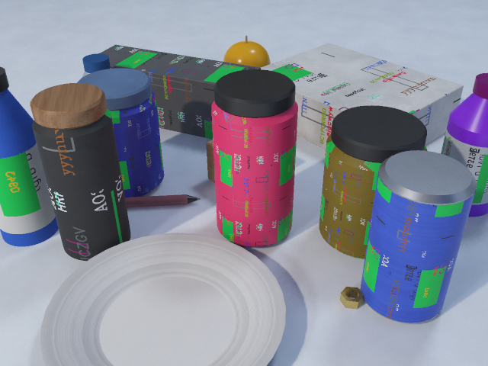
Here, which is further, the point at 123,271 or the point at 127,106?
the point at 127,106

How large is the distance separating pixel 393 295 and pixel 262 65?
1.456 ft

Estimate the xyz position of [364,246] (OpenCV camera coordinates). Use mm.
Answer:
(104, 55, 464)

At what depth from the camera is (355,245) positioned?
466mm

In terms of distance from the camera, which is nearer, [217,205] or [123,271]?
[123,271]

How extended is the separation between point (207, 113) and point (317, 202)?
18.5cm

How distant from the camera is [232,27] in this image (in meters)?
1.03

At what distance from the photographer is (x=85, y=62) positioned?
615 mm

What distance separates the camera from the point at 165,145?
653 millimetres

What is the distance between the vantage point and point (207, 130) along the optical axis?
659 millimetres

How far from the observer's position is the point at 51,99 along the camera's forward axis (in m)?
0.41

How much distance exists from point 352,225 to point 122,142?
0.23 m

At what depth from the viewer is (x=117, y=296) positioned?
1.436 ft

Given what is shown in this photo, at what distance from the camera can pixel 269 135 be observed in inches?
16.68

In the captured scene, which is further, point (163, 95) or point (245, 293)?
point (163, 95)

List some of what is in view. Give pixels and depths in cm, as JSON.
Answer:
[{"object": "pen", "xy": [159, 200], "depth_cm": 54.2}, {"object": "plate", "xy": [166, 306], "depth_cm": 42.9}]

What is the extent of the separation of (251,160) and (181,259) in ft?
0.36

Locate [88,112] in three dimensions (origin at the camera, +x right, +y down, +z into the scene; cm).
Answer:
(-11.7, -5.3, 40.3)
